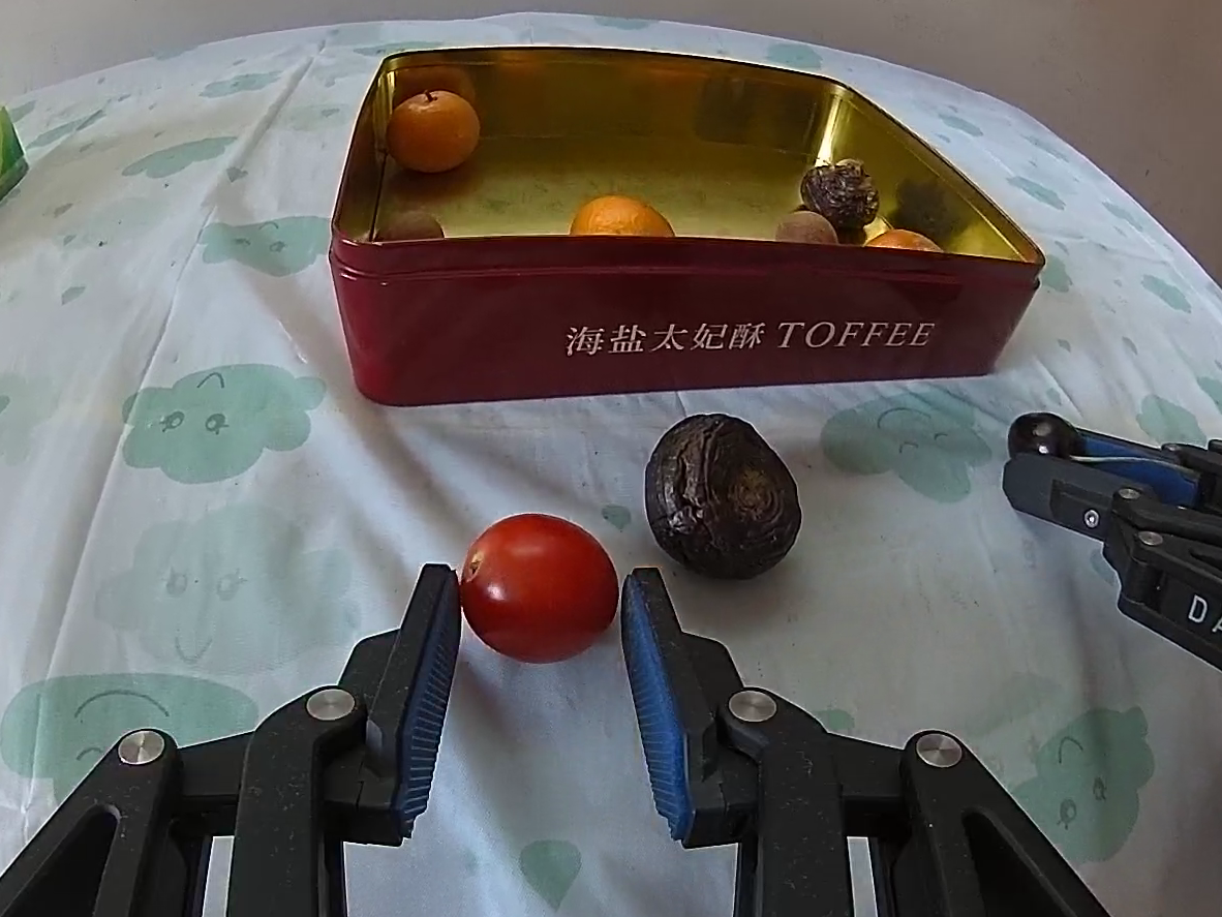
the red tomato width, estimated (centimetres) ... 3
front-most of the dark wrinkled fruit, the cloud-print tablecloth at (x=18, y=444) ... dark wrinkled fruit
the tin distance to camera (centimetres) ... 17
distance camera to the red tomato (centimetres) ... 11
